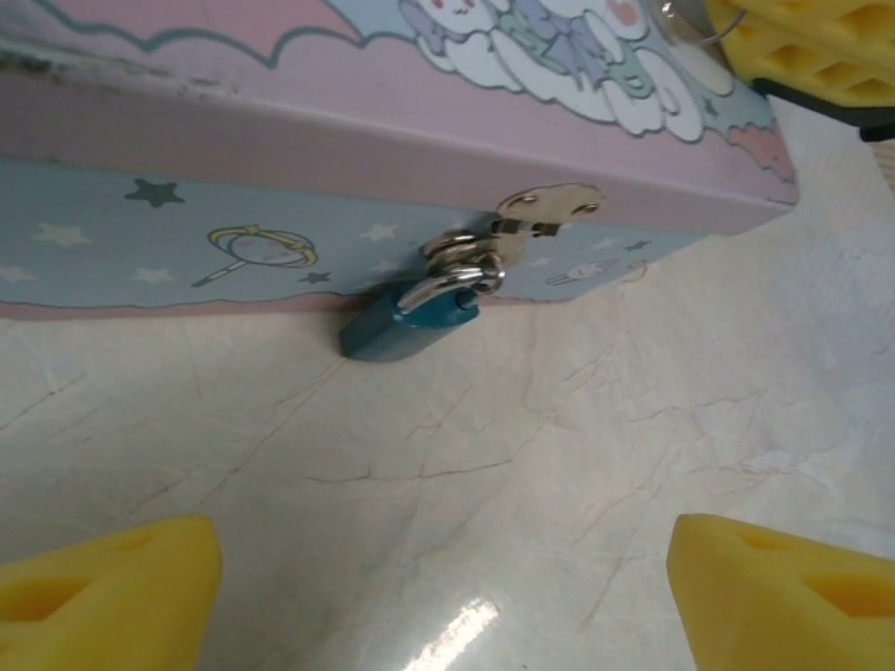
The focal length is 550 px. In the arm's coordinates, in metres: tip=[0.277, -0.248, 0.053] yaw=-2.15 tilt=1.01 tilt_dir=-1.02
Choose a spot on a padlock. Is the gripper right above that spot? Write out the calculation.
Padlock: at (417, 313)
Where the gripper would land: (349, 553)
Error right in the picture ≈ 0.000 m
Error up in the picture ≈ 0.048 m
Picture right, in the arm's axes = (cos(yaw), sin(yaw)) = (cos(-2.15), sin(-2.15)) = (-0.547, -0.837)
Picture up, in the arm's axes = (-sin(yaw), cos(yaw)) = (0.837, -0.547)
Move = error right · picture right + error up · picture up = 0.000 · (-0.547, -0.837) + 0.048 · (0.837, -0.547) = (0.040, -0.026) m
Target = tip + move = (0.277, -0.248) + (0.040, -0.026) = (0.317, -0.274) m
Length of the move = √(0.040² + (-0.026)²) = 0.048 m
Lined up (within 0.02 m)? 0.048 ≥ 0.02, so no
